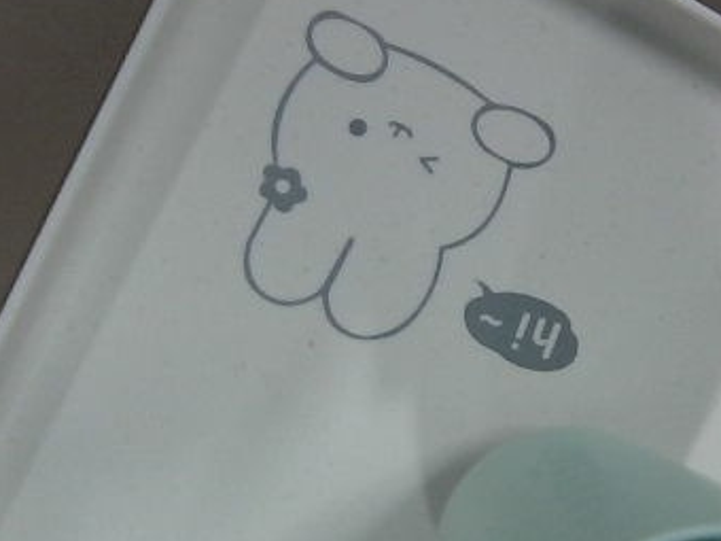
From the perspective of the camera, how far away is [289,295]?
21.5cm

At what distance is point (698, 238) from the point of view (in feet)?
0.722

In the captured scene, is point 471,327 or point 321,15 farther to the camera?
point 471,327

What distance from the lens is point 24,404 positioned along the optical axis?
216 millimetres

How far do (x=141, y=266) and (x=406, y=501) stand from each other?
81 mm

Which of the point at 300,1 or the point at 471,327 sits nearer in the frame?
the point at 300,1

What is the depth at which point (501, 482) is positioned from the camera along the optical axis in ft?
0.721

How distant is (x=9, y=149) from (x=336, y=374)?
85mm

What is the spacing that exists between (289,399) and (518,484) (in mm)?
53

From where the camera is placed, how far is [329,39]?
201mm

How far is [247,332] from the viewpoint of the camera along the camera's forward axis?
21.7cm

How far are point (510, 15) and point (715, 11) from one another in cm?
4.6

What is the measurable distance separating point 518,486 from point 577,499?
0.056 ft

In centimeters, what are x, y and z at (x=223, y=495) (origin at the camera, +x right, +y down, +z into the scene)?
(-3.1, 5.1, 22.6)

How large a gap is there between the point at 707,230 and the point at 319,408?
96mm

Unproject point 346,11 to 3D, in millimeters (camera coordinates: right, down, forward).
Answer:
(-3, -54, 200)

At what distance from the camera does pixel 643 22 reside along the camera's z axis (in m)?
0.204

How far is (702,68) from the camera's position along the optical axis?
209 mm

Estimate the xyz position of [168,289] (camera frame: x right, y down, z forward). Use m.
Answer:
(-0.041, 0.004, 0.212)

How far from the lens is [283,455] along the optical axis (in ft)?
0.737
